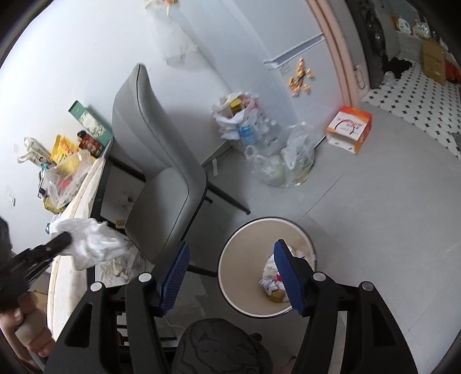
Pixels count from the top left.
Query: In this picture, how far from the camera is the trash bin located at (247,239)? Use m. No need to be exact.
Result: It's roughly 0.47 meters from the lens.
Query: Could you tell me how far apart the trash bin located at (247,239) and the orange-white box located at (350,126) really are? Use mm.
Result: About 814 millimeters.
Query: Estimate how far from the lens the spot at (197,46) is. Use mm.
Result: Looks like 647 millimeters.
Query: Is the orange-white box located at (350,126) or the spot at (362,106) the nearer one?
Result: The orange-white box located at (350,126) is closest.
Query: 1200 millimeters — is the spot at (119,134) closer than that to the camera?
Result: yes
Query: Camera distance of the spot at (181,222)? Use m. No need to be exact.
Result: About 0.58 meters.
